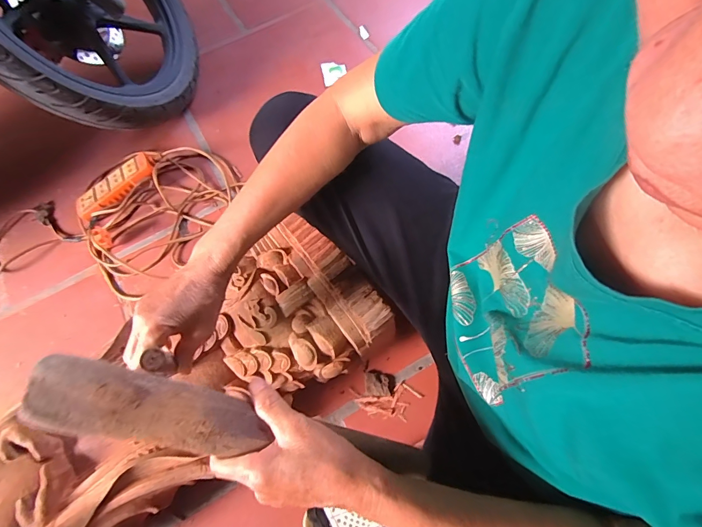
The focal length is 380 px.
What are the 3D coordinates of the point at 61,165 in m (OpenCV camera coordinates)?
(-0.701, -0.238, 0.919)

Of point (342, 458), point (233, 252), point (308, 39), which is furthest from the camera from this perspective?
point (308, 39)

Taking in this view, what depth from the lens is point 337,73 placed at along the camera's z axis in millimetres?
978

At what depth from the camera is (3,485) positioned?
18.70 inches

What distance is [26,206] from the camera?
87.7cm

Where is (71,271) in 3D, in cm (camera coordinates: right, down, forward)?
(-59.5, 1.8, 80.7)

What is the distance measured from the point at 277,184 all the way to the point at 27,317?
2.317ft

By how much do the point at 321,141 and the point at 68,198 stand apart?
806mm

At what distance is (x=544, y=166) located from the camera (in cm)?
25.3

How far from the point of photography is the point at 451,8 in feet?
0.820

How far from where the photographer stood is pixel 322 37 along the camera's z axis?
1060 mm

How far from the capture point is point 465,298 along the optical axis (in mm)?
370

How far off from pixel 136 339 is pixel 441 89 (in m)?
0.349

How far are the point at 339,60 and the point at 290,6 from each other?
0.951 ft

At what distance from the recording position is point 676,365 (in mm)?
176

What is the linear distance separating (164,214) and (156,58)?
53.3 centimetres

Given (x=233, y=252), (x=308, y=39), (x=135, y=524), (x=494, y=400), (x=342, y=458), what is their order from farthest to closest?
(x=308, y=39) → (x=135, y=524) → (x=233, y=252) → (x=494, y=400) → (x=342, y=458)

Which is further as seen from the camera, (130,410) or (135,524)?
(135,524)

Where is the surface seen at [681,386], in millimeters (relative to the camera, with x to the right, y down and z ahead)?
(148, 55, 169)

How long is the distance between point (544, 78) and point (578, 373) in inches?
6.87

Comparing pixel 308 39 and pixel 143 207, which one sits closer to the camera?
pixel 143 207

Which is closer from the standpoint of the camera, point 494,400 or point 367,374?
point 494,400

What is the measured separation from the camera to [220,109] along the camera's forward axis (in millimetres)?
959
